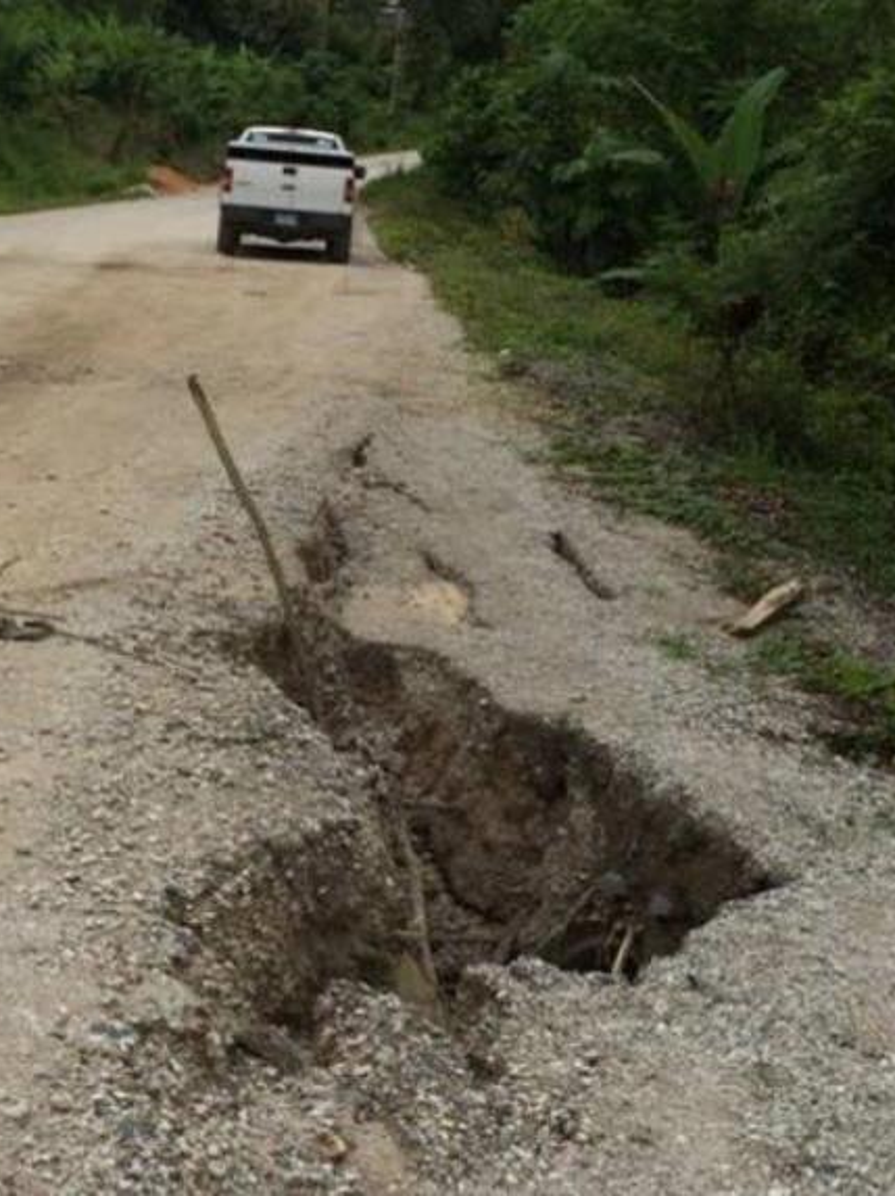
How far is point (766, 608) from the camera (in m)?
7.05
